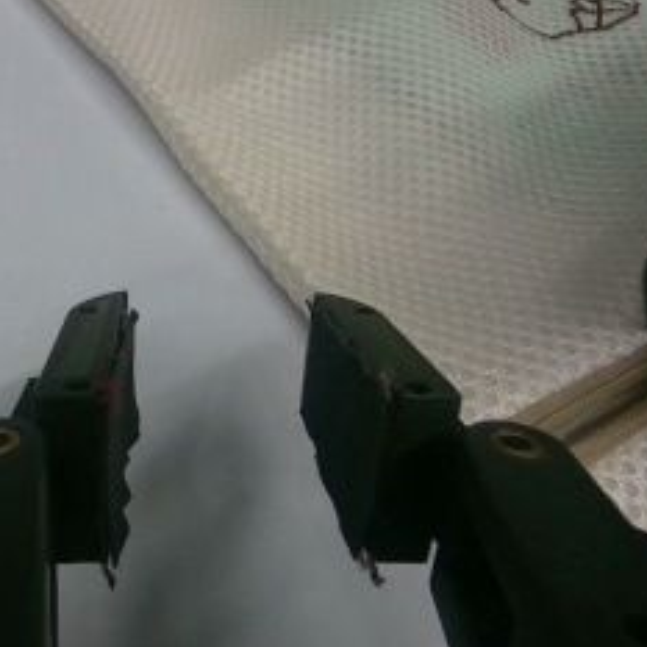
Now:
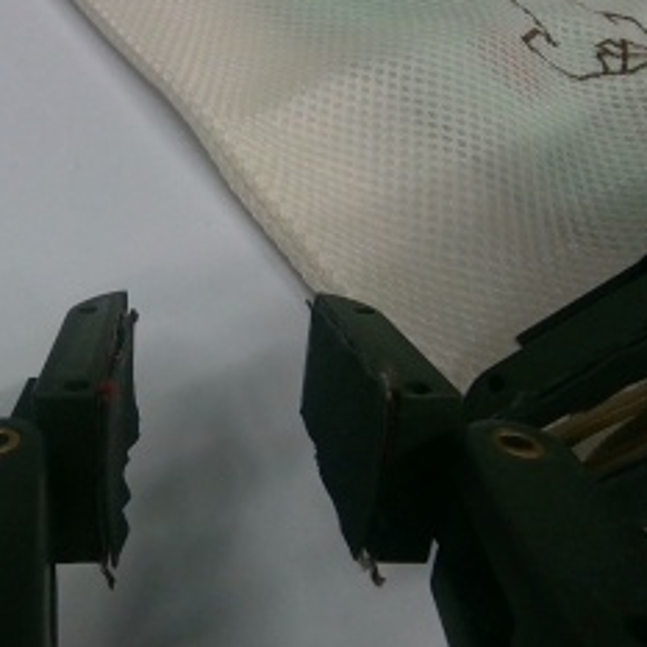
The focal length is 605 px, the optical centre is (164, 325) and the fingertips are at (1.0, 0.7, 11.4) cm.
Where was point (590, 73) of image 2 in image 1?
[562, 31]
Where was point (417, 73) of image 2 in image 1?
[379, 38]
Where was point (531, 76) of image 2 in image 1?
[500, 37]
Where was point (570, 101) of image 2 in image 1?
[542, 61]
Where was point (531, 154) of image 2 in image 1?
[501, 118]
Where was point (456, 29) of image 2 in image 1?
out of view
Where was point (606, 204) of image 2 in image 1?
[581, 167]
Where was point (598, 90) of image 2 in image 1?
[571, 48]
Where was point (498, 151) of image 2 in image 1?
[465, 116]
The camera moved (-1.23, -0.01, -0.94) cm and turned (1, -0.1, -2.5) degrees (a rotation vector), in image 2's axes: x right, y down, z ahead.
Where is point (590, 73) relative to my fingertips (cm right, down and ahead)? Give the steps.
Same point in image 1: (562, 31)
Lens distortion: small
With the camera's turn undone = (562, 31) rotated by (-1, 0.1, 2.5) degrees = (572, 61)
Disparity in x = 572 - 590 = -18 px
Pixels from centre = 572 - 164 = 408 px
Depth = (focal length × move right - pixels from centre × move ahead) / disparity = (605 × (-1.23) - 408 × (-0.94)) / (-18) = (-744.15 - (-383.52)) / (-18) = -360.63 / (-18) = 20.0 cm
Right of the camera ≈ 14.3 cm
Down from the camera ≈ -8.4 cm
Offset = (right, down, depth) - fingertips = (14.3, -8.4, 20.0) - (1.0, 0.7, 11.4) = (13.3, -9.1, 8.6) cm
Between the fingers? no
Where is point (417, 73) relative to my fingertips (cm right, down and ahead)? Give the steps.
Same point in image 1: (379, 38)
Lens distortion: small
With the camera's turn undone = (379, 38) rotated by (-1, 0.1, 2.5) degrees = (390, 60)
Disparity in x = 390 - 417 = -27 px
Pixels from centre = 390 - 164 = 226 px
Depth = (focal length × move right - pixels from centre × move ahead) / disparity = (605 × (-1.23) - 226 × (-0.94)) / (-27) = (-744.15 - (-212.44)) / (-27) = -531.71 / (-27) = 19.7 cm
Right of the camera = (x - centre x) × depth / focal length = (417 - 164) × 19.7 / 605 = 8.2 cm
Down from the camera = (y - centre y) × depth / focal length = (73 - 325) × 19.7 / 605 = -8.2 cm
Offset = (right, down, depth) - fingertips = (8.2, -8.2, 19.7) - (1.0, 0.7, 11.4) = (7.2, -8.9, 8.3) cm
Between the fingers? no
